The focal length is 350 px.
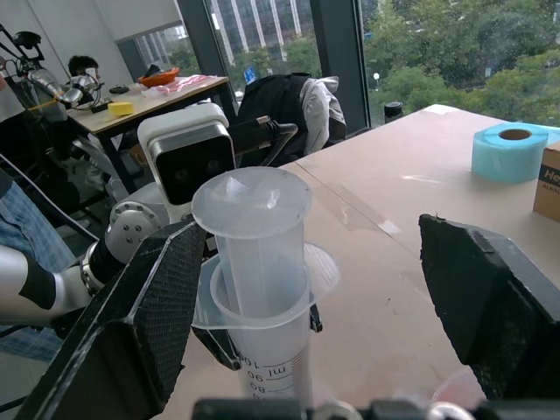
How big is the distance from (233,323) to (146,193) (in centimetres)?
20.8

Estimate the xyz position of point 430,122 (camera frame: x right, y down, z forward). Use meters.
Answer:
(0.315, -0.178, 0.691)

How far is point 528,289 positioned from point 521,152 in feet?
1.64

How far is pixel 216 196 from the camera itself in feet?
0.39

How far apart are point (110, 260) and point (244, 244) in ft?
0.80

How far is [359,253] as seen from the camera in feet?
1.44

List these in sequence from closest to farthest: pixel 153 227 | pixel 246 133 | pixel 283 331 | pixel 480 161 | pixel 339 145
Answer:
1. pixel 283 331
2. pixel 246 133
3. pixel 153 227
4. pixel 480 161
5. pixel 339 145

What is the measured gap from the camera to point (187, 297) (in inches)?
3.39

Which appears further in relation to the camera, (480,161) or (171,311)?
(480,161)

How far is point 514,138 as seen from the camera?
504 millimetres

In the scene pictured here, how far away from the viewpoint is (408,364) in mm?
301

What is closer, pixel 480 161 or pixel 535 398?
pixel 535 398

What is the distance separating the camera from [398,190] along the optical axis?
0.53 metres

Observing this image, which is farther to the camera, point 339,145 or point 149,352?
point 339,145

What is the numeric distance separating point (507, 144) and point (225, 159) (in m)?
0.45

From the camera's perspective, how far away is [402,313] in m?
0.34

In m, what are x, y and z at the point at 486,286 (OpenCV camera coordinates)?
(0.044, 0.016, 0.070)

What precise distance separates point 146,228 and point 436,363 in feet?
0.89

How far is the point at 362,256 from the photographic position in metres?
0.43

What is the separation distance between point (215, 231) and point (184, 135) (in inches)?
3.46

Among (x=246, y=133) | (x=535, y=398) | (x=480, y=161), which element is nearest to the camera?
(x=535, y=398)

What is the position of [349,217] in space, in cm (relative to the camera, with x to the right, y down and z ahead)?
(11.0, 1.0, 50.8)

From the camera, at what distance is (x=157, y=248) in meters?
0.08
